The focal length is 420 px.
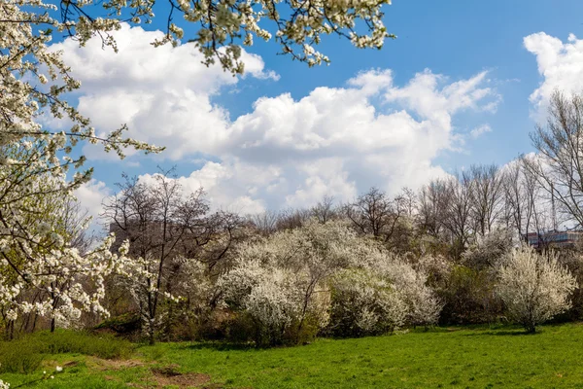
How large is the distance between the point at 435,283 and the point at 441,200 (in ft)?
81.0

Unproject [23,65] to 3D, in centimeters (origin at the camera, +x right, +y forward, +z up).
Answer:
(-290, 457, 139)

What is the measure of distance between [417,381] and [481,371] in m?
1.90

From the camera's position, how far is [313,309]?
1953 cm

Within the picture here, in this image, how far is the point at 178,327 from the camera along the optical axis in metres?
22.1

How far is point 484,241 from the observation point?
33.4 meters

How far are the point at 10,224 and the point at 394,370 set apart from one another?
11.5 metres

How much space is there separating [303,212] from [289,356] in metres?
53.8

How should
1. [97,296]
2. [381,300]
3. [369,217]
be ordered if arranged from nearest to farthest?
[97,296] < [381,300] < [369,217]

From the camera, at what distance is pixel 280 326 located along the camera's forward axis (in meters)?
18.5

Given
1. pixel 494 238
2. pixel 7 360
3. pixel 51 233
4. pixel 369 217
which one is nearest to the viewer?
pixel 51 233

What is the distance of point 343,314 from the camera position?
71.1ft

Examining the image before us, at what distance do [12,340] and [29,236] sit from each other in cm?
1294

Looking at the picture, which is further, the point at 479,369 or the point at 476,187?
the point at 476,187

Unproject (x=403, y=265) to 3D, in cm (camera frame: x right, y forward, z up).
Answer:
(685, 2577, -430)

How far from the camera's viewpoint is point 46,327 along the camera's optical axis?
2503 cm

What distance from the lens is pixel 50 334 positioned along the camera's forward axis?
16.4 metres

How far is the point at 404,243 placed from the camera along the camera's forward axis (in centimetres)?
3722

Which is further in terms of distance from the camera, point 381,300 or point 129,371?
point 381,300

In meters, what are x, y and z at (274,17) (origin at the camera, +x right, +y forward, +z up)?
(-0.09, 2.24, 0.94)

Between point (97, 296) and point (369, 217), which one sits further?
point (369, 217)

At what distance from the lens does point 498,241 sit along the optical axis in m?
32.7

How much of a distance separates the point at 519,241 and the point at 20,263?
3462 cm
